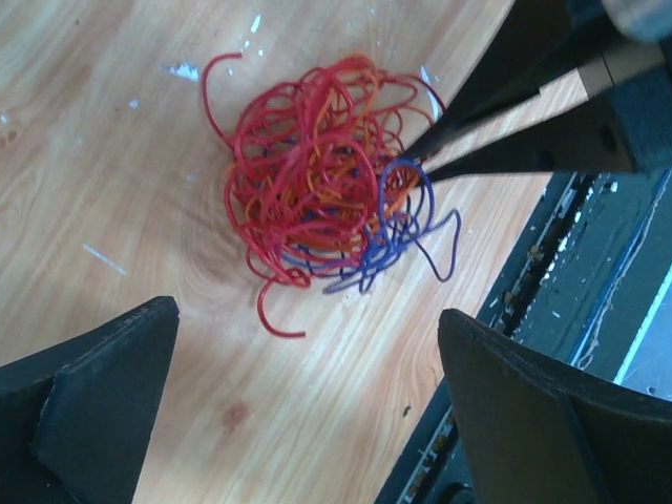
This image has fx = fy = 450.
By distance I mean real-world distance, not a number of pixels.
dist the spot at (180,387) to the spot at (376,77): 19.2 centimeters
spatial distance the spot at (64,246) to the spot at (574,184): 32.7 centimeters
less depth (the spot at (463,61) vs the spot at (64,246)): The spot at (64,246)
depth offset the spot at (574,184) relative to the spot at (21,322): 14.7 centimeters
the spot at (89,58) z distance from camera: 18.7 centimeters
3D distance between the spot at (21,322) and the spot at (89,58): 11.8 centimeters
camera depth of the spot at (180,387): 22.2 centimeters
